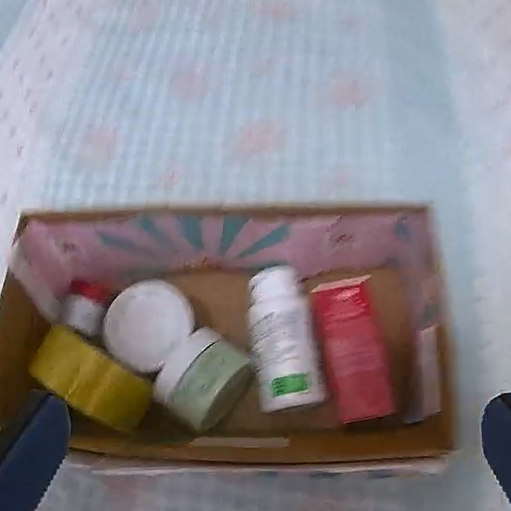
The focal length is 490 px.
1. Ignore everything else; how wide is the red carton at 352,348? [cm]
5
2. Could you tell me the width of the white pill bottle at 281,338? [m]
0.05
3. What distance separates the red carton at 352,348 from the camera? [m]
0.35
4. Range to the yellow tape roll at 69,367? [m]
0.31
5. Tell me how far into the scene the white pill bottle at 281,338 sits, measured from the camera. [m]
0.35
